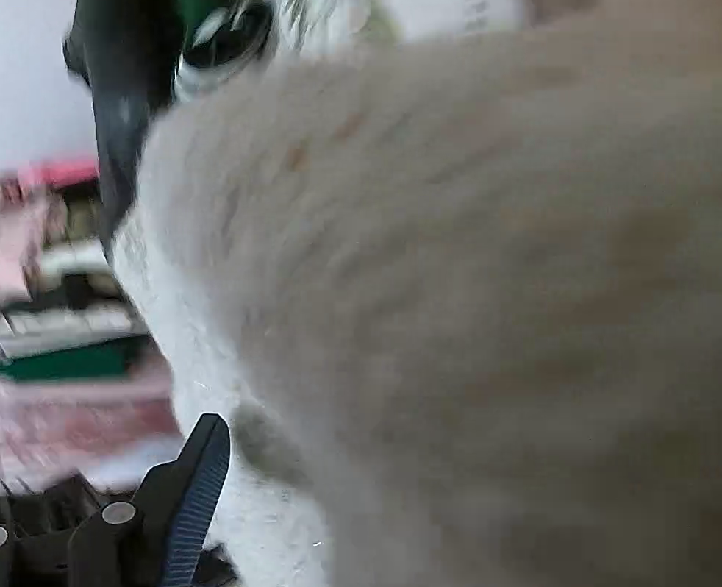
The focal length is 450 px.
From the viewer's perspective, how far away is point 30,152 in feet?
4.771

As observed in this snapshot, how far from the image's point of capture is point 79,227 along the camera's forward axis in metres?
1.761

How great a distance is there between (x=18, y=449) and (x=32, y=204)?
1.327 m

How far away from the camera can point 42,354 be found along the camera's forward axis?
1699mm

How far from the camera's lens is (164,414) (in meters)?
1.996

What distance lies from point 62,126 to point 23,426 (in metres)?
1.584

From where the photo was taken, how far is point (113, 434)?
1931 millimetres

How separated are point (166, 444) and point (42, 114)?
5.302 ft

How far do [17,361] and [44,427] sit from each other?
45.6cm

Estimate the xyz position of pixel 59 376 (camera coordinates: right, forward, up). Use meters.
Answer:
(-1.365, 1.693, -0.377)

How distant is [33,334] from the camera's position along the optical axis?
1642 millimetres

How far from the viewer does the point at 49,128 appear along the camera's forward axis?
1380 millimetres

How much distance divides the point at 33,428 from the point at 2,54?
187.4 cm

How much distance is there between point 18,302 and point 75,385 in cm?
49.7

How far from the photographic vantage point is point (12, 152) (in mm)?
1388

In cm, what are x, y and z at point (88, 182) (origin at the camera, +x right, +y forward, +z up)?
(-128.5, 181.9, 53.7)

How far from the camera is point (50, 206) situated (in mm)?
1738

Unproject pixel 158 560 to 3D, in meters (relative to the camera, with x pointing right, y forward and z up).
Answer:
(-0.035, 0.063, -0.047)
